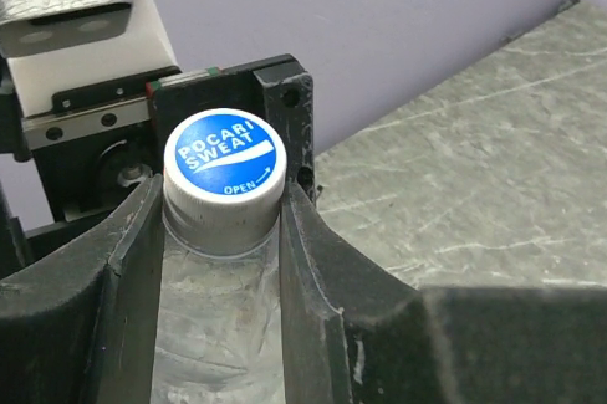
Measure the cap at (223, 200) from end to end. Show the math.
Physical size: about 3.8 cm
Edges: (221, 256), (227, 109)
Size in pixels = sqrt((227 - 221)^2 + (256 - 109)^2) = 147 px
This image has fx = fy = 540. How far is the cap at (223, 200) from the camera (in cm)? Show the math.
Depth = focal length * physical size / size in pixels = 540 * 3.8 / 147 = 14.0 cm
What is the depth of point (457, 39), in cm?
76.1
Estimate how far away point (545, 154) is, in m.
0.600
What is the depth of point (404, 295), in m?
0.074
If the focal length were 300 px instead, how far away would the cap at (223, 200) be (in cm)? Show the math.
Depth = focal length * physical size / size in pixels = 300 * 3.8 / 147 = 7.8 cm
